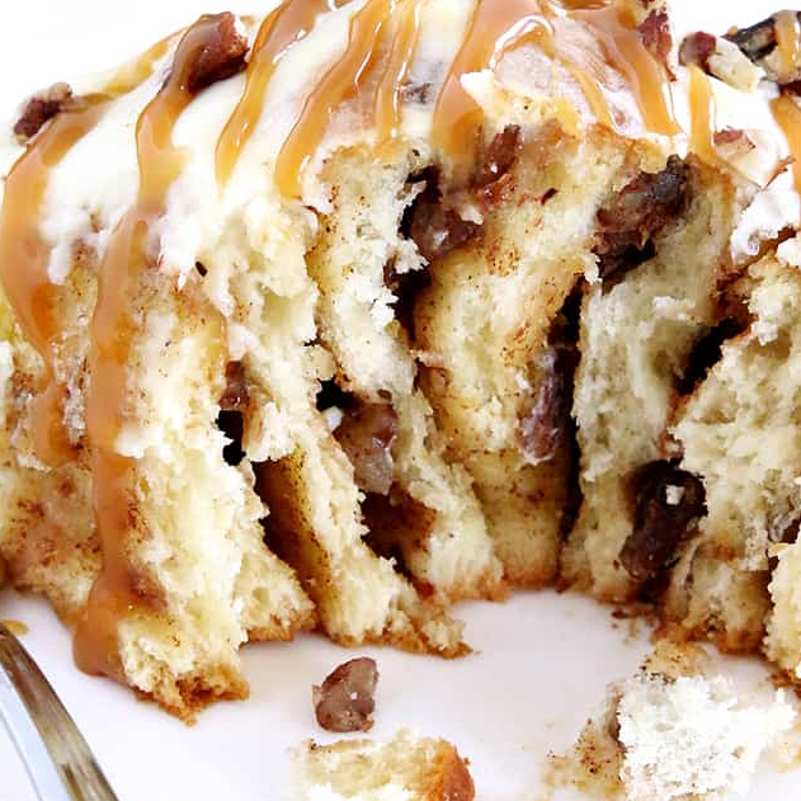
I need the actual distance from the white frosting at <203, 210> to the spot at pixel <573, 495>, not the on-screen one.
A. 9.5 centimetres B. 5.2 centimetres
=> B
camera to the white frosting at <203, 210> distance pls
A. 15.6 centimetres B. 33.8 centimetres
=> B
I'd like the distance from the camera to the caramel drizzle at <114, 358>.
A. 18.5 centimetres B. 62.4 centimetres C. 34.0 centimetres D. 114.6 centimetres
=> C
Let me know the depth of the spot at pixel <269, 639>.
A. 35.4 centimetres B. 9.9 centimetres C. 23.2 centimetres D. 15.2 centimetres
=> A
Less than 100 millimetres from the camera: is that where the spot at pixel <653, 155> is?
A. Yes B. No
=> B
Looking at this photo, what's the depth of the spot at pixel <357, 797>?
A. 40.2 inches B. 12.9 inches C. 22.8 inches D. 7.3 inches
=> B
